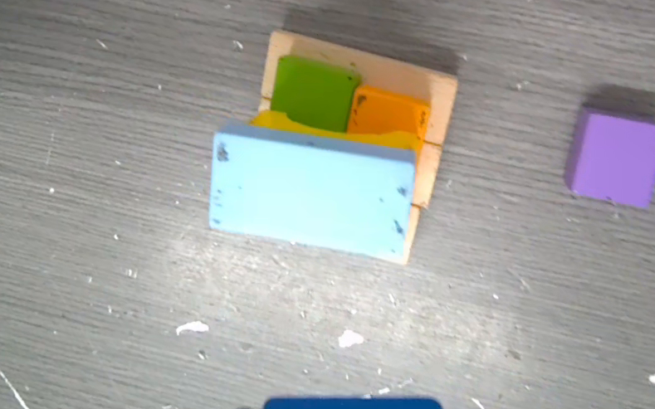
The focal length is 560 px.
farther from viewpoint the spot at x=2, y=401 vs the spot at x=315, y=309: the spot at x=2, y=401
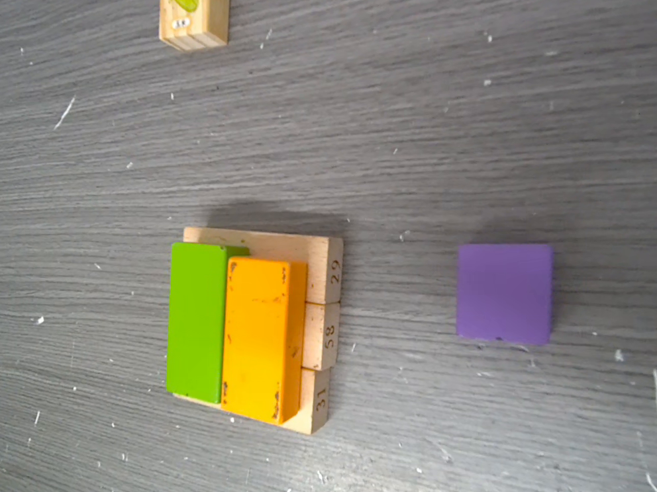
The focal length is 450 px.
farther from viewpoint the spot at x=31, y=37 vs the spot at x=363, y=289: the spot at x=31, y=37
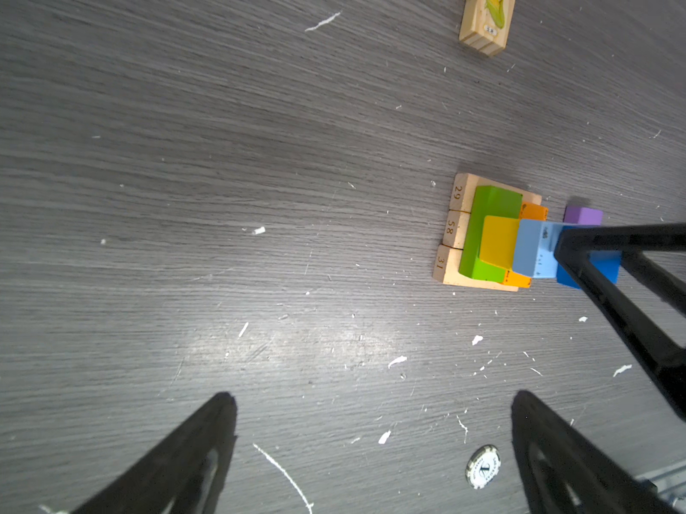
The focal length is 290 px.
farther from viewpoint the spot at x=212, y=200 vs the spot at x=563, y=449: the spot at x=212, y=200
